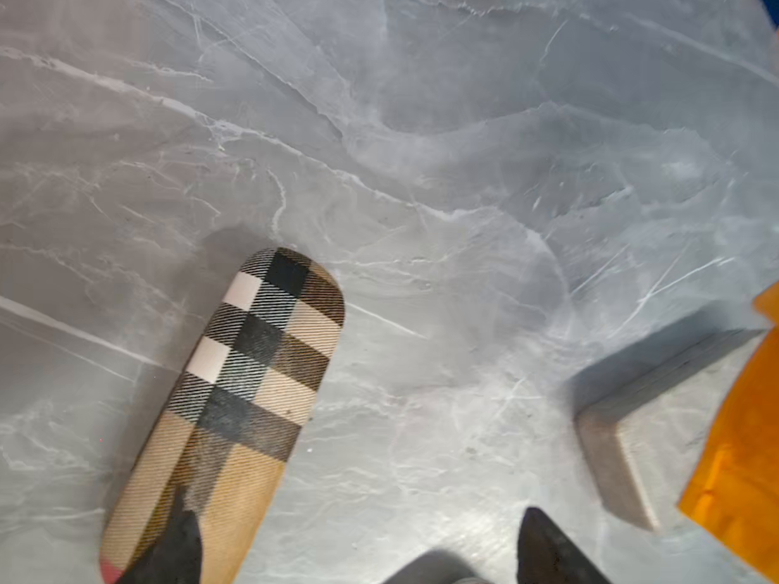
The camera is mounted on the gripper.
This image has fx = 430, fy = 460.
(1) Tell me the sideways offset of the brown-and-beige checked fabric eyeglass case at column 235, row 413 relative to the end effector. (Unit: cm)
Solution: left: 5.6
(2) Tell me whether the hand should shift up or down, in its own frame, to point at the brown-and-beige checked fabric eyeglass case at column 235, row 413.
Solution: down
